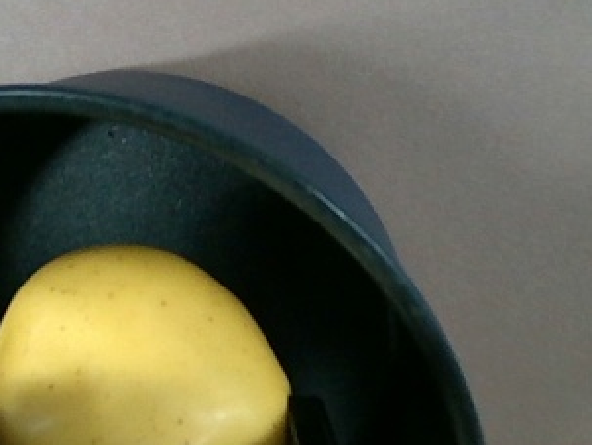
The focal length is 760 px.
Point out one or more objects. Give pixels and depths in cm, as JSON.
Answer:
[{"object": "potato", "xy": [140, 420], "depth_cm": 13.8}]

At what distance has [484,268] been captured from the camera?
0.225 metres

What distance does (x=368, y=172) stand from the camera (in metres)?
0.218

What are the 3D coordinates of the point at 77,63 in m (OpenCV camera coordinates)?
(-0.063, -0.045, 0.211)

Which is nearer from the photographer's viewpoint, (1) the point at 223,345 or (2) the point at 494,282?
(1) the point at 223,345

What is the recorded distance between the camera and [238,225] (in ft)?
0.714

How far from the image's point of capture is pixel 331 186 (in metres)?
0.181

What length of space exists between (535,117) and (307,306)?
0.266ft

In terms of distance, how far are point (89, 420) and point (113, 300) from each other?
23mm

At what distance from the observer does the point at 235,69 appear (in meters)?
0.211

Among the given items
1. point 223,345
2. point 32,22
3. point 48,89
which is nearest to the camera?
point 48,89

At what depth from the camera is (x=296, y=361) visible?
230 mm

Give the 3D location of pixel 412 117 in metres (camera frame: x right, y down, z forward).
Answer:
(0.031, -0.029, 0.213)

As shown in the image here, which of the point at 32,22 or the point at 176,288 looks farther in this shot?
the point at 32,22

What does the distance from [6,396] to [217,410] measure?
4.1 cm

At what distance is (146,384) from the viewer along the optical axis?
5.50 inches

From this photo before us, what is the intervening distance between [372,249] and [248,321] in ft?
0.125

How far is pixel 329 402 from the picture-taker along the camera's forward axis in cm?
23.0
